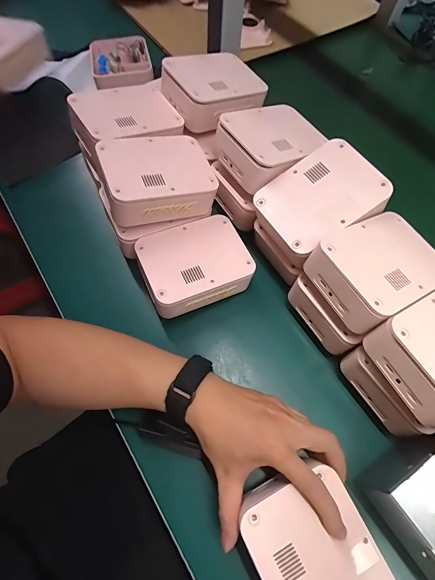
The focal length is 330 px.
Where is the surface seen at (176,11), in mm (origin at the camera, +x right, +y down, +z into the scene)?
(-89, -598, 704)

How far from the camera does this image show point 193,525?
1.117ft

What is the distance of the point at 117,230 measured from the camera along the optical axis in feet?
1.307

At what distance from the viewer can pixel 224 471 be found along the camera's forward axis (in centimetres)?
30.1

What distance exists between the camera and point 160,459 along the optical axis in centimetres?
35.0

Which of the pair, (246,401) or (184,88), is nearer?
(246,401)

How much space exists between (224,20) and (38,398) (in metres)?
0.569

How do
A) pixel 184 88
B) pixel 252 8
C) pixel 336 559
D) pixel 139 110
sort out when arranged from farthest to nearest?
pixel 252 8
pixel 139 110
pixel 184 88
pixel 336 559

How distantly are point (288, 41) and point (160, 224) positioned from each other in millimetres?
561

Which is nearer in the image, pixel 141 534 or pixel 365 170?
pixel 365 170

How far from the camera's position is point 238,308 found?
1.379ft

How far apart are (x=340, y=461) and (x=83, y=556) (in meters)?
0.324

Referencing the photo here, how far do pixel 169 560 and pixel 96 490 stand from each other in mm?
126

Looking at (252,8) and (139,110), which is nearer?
(139,110)

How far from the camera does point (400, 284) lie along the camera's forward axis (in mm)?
315

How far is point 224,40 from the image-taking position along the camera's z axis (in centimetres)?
51.0

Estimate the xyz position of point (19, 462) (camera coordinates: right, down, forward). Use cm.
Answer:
(-26.5, 23.1, 44.0)

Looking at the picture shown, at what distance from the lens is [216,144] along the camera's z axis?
0.415 m

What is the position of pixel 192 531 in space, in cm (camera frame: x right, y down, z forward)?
(-2.6, 24.9, 33.9)

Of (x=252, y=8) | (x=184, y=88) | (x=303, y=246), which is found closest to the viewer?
(x=303, y=246)

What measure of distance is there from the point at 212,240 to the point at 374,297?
8.20 inches

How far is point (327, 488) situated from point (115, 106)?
1.646ft

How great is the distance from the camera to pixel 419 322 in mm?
293
